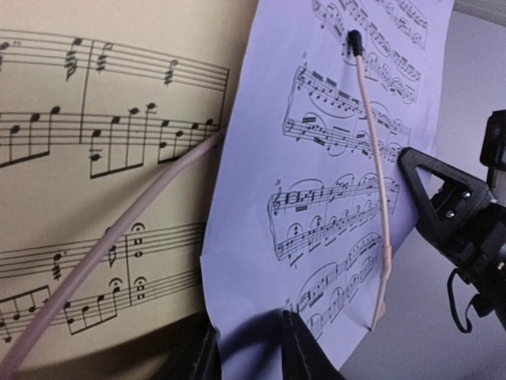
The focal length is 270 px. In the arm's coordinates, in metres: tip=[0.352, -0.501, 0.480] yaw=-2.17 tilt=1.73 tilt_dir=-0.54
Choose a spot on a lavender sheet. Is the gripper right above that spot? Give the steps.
Lavender sheet: at (316, 198)
Going straight down, the gripper lands at: (251, 323)
Error right in the image ≈ 0.011 m
Error up in the image ≈ 0.028 m
Image right, in the arm's axes = (cos(yaw), sin(yaw)) = (cos(-2.17), sin(-2.17)) = (-0.564, -0.826)
Image up, in the arm's axes = (-sin(yaw), cos(yaw)) = (0.826, -0.564)
Move = error right × image right + error up × image up = 0.011 × (-0.564, -0.826) + 0.028 × (0.826, -0.564) = (0.017, -0.025) m
Target = tip + move = (0.352, -0.501) + (0.017, -0.025) = (0.369, -0.526) m
Length of the move = √(0.017² + (-0.025)²) = 0.030 m
Lined up (within 0.02 m)? 0.030 ≥ 0.02, so no
